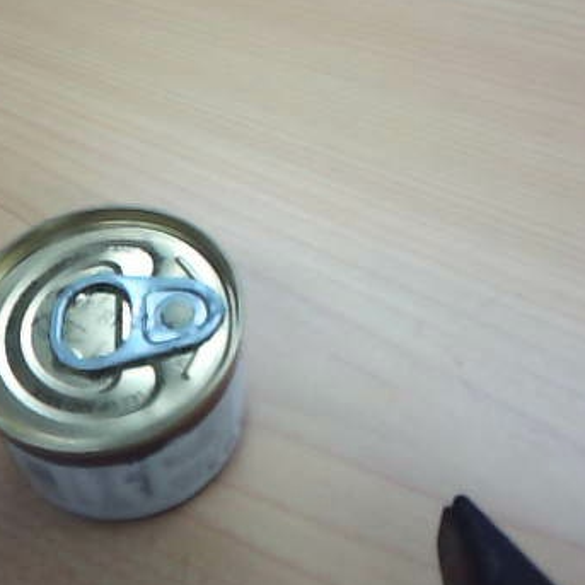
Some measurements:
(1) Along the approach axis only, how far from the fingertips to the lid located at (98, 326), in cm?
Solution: 5.2 centimetres in the pointing direction.
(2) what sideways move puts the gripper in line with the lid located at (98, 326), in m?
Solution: Probably 0.017 metres to the left.
